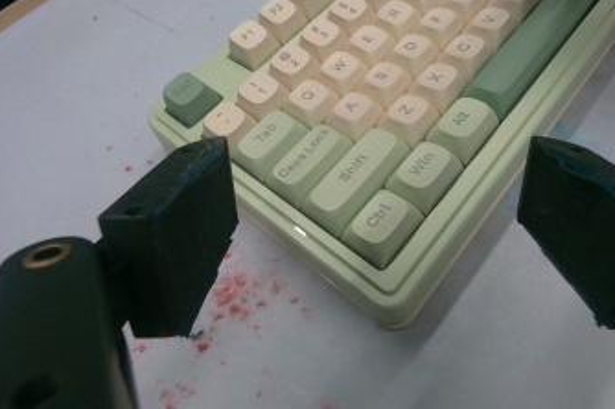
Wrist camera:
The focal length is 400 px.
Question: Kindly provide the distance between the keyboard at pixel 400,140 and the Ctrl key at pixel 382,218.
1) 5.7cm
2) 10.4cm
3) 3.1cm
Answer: 3

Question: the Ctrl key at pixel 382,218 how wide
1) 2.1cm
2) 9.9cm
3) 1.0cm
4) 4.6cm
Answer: 1

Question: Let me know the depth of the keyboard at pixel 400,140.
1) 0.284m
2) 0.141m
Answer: 2

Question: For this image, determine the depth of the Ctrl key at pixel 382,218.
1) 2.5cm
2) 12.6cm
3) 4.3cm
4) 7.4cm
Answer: 2

